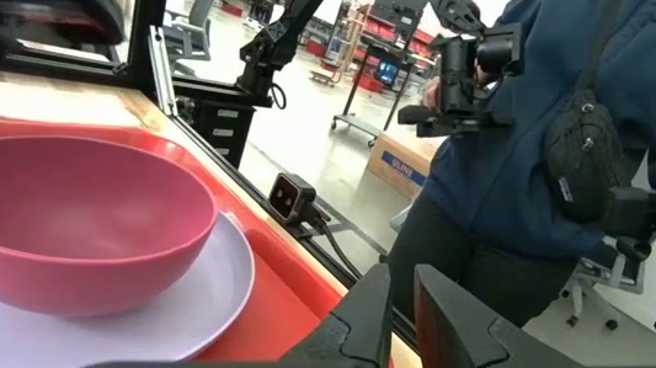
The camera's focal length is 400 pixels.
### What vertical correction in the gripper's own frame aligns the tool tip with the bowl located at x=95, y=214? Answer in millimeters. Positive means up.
-49

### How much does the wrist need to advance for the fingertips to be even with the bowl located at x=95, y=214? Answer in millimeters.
193

